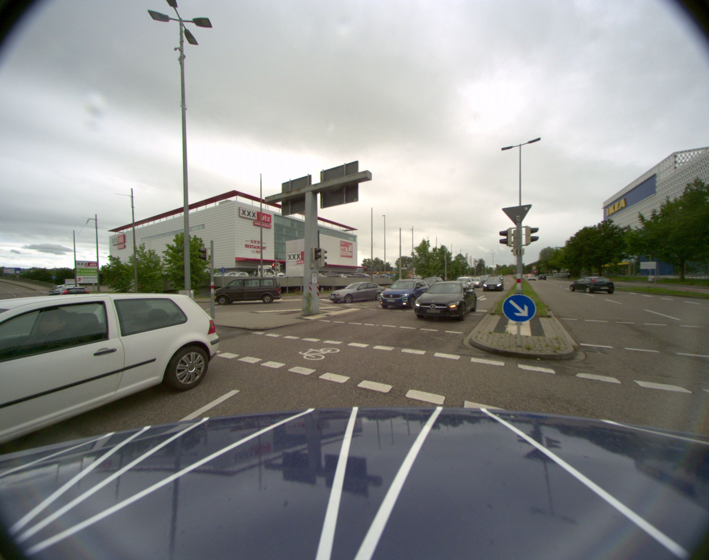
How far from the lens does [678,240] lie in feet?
117

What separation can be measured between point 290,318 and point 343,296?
216 inches

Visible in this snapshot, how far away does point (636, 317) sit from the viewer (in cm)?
981

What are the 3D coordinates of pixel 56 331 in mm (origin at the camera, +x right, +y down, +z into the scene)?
(-3282, 532, 2731)

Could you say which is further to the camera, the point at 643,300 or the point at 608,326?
the point at 643,300

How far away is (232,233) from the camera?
79792 millimetres

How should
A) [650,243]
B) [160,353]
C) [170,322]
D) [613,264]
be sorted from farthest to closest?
[613,264] > [650,243] > [170,322] > [160,353]

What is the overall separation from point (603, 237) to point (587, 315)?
7846 cm

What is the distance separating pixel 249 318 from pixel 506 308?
1028cm

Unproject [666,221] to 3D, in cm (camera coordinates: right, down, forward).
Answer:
(4560, -900, 3657)

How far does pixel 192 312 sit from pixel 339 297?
1254cm

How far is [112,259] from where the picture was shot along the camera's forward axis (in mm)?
43556

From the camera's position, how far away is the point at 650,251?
4396cm

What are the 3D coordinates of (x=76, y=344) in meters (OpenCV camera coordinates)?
(-3.19, 0.70, 2.84)

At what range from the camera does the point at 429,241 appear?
5786cm

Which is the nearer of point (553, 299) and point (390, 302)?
point (390, 302)

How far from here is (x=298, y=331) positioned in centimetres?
866

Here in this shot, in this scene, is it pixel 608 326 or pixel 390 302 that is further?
pixel 390 302

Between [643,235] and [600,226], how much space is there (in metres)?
22.0

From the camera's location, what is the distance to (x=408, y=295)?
1314cm

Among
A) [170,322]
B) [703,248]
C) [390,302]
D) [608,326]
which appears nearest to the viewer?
[170,322]

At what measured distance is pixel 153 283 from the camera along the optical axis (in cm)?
3788

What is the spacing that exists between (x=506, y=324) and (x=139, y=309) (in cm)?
644
